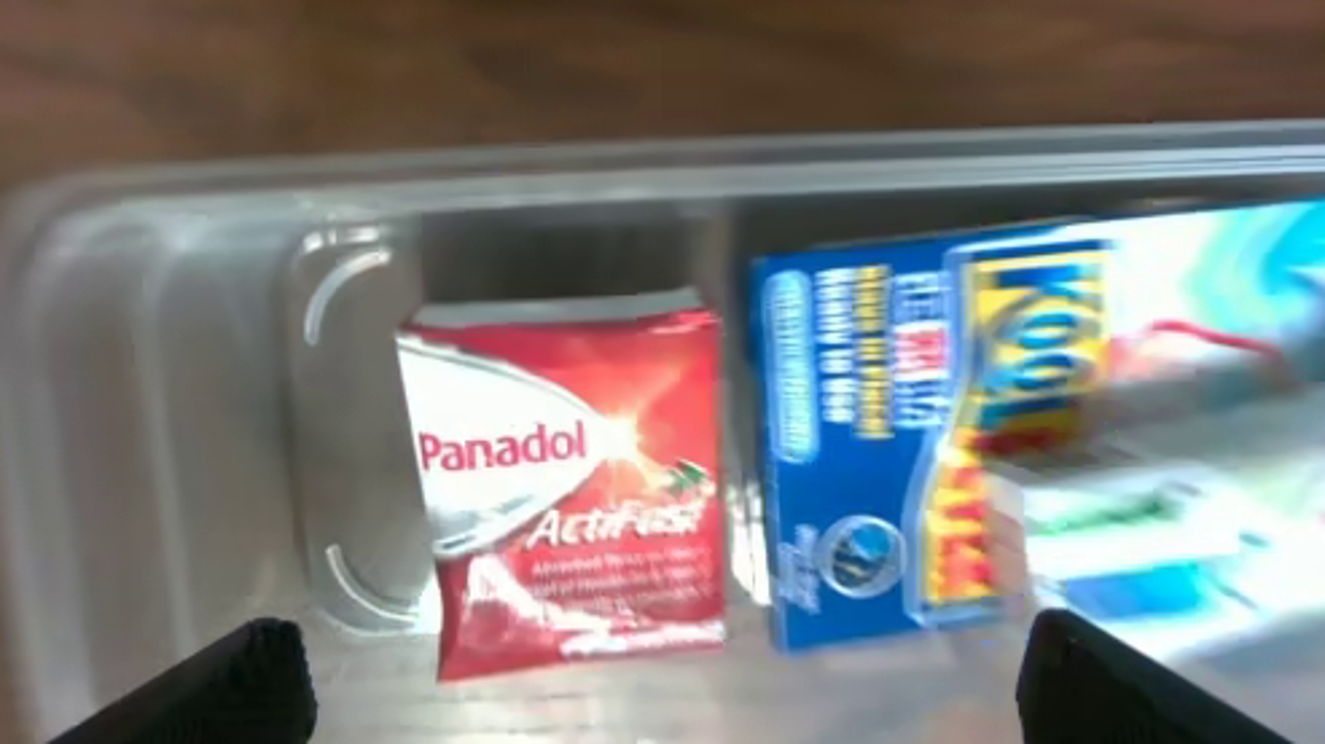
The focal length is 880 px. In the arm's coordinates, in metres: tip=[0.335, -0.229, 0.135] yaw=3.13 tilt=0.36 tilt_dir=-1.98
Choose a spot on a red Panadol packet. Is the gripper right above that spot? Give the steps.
Red Panadol packet: at (571, 484)
Going straight down, the gripper lands at: (573, 445)
Gap right in the image ≈ -0.001 m
Gap up in the image ≈ -0.009 m
Image right, in the arm's axes = (cos(yaw), sin(yaw)) = (cos(3.13), sin(3.13)) = (-1.000, 0.012)
Image up, in the arm's axes = (-sin(yaw), cos(yaw)) = (-0.012, -1.000)
Move = gap right * image right + gap up * image up = -0.001 * (-1.000, 0.012) + (-0.009) * (-0.012, -1.000) = (0.001, 0.009) m
Goal = tip + move = (0.335, -0.229) + (0.001, 0.009) = (0.336, -0.220) m
Length of the move = sqrt(0.001^2 + 0.009^2) = 0.009 m
Lined up (within 0.02 m)? 0.009 < 0.02, so yes
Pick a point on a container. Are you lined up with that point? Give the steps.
Container: at (47, 269)
Going straight down, the gripper lands at: (573, 445)
Gap right in the image ≈ -0.127 m
Gap up in the image ≈ 0.037 m
Image right, in the arm's axes = (cos(yaw), sin(yaw)) = (cos(3.13), sin(3.13)) = (-1.000, 0.012)
Image up, in the arm's axes = (-sin(yaw), cos(yaw)) = (-0.012, -1.000)
Move = gap right * image right + gap up * image up = -0.127 * (-1.000, 0.012) + 0.037 * (-0.012, -1.000) = (0.127, -0.039) m
Goal = tip + move = (0.335, -0.229) + (0.127, -0.039) = (0.462, -0.268) m
Length of the move = sqrt(0.127^2 + (-0.039)^2) = 0.133 m
Lined up (within 0.02 m)? 0.133 >= 0.02, so no
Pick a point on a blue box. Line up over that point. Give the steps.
Blue box: at (880, 447)
Going straight down, the gripper lands at: (573, 445)
Gap right in the image ≈ 0.074 m
Gap up in the image ≈ -0.003 m
Image right, in the arm's axes = (cos(yaw), sin(yaw)) = (cos(3.13), sin(3.13)) = (-1.000, 0.012)
Image up, in the arm's axes = (-sin(yaw), cos(yaw)) = (-0.012, -1.000)
Move = gap right * image right + gap up * image up = 0.074 * (-1.000, 0.012) + (-0.003) * (-0.012, -1.000) = (-0.074, 0.004) m
Goal = tip + move = (0.335, -0.229) + (-0.074, 0.004) = (0.261, -0.225) m
Length of the move = sqrt((-0.074)^2 + 0.004^2) = 0.074 m
Lined up already (within 0.02 m)? 0.074 >= 0.02, so no
